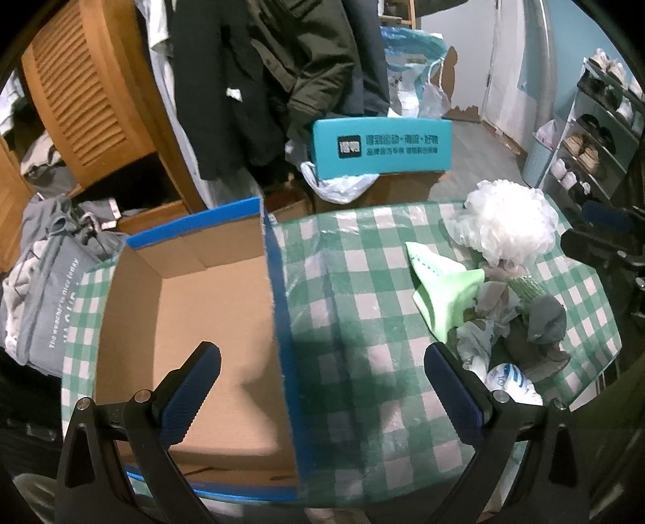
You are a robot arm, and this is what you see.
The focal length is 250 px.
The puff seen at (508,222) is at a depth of 25.5 cm.
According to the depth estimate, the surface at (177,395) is 6.5 cm from the camera.
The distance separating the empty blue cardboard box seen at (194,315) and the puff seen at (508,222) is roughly 45.8 cm.
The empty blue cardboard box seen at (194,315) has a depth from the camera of 32.4 cm.
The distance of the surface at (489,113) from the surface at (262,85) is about 175.4 cm.
